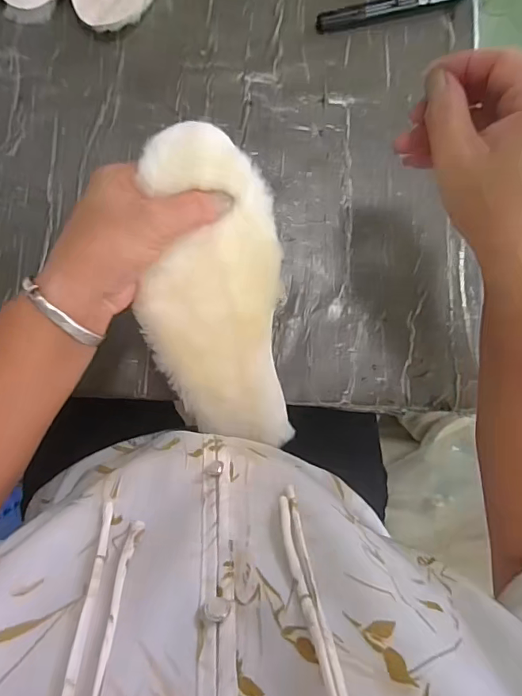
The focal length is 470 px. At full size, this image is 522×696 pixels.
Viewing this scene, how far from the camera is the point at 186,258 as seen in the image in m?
0.292

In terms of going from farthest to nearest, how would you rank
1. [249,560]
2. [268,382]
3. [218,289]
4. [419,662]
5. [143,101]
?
[143,101], [268,382], [218,289], [249,560], [419,662]

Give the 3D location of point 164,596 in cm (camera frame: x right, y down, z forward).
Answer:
(-4.7, 11.8, 22.8)

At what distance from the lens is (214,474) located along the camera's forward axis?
0.977 ft

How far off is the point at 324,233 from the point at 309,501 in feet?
0.806

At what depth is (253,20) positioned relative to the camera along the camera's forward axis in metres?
0.432

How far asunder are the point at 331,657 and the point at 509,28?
0.609 metres

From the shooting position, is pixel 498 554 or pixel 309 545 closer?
pixel 309 545

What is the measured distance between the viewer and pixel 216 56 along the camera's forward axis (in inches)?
16.91

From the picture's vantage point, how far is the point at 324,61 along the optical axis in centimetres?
43.5

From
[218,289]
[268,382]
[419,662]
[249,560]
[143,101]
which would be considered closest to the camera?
[419,662]

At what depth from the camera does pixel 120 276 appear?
0.899 ft

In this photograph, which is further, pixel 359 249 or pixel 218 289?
pixel 359 249

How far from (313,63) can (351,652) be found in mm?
461

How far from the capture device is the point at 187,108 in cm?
42.8

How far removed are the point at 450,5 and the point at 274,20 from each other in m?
0.166

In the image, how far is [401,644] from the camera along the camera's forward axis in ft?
0.679

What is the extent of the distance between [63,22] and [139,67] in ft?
0.278

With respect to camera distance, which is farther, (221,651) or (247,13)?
(247,13)

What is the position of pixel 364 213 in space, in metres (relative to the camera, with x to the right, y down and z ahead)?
(0.095, -0.124, 0.429)

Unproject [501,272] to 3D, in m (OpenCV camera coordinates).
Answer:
(0.134, -0.043, 0.268)

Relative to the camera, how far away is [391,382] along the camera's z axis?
42.1 centimetres

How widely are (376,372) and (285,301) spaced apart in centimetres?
10.2
